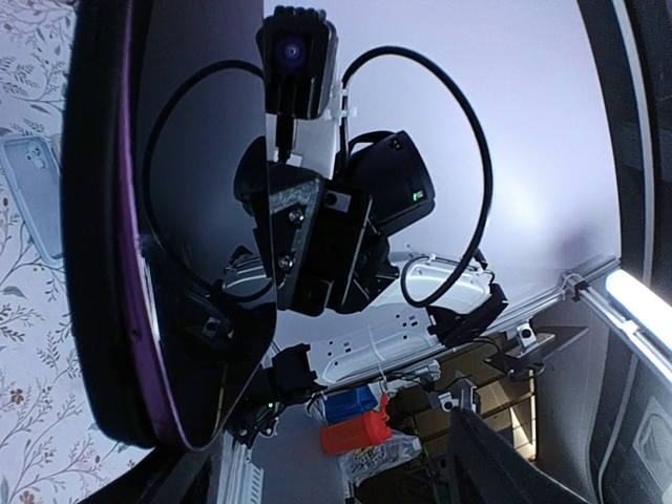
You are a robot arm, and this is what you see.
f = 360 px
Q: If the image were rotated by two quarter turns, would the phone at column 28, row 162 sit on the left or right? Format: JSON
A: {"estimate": "right"}
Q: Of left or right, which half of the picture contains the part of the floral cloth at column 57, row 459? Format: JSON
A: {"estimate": "left"}
